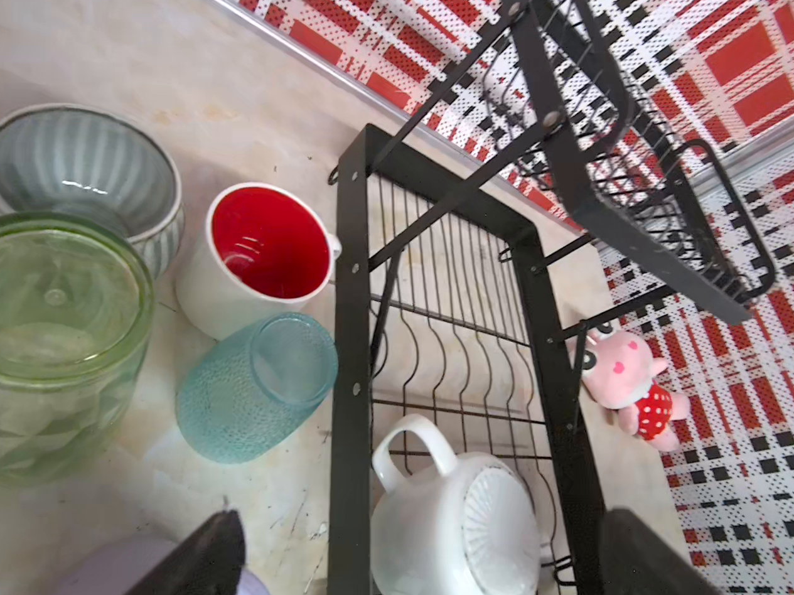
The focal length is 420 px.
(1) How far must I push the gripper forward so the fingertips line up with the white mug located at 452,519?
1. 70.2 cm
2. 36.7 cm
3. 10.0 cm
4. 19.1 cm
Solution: 3
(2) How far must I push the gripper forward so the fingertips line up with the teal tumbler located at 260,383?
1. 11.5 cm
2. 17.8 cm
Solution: 1
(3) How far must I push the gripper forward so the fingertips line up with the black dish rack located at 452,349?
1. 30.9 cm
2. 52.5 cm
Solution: 1
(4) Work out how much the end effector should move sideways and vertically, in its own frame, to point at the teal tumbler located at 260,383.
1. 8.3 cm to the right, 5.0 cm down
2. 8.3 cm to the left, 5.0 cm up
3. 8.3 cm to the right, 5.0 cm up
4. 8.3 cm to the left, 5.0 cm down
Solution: 4
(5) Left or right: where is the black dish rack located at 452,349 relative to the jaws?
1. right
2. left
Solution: 1
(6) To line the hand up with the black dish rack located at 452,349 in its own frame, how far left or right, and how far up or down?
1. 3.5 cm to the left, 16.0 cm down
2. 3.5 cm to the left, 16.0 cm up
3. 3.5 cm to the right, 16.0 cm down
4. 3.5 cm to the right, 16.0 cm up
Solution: 3
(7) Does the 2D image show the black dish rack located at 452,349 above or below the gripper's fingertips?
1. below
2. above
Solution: 2
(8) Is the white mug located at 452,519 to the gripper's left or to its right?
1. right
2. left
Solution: 1
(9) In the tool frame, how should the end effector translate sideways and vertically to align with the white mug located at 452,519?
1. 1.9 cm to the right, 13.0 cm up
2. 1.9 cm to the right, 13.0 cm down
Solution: 2
